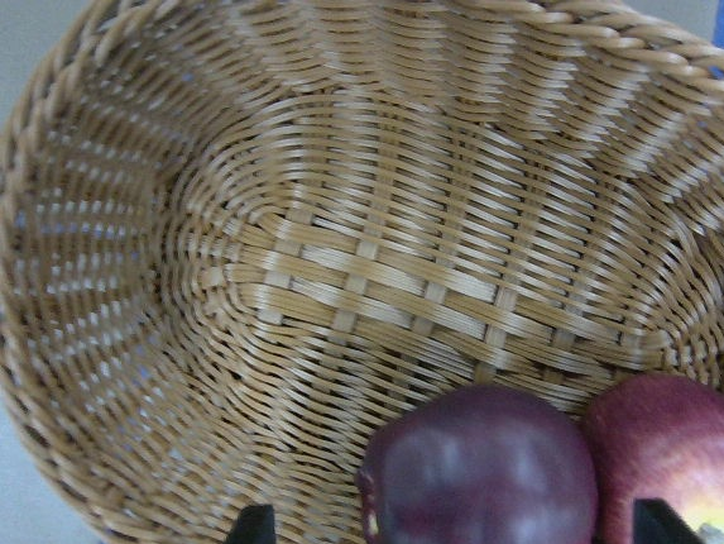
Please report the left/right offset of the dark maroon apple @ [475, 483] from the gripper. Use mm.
12 right

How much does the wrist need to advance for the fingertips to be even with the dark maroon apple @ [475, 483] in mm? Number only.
40

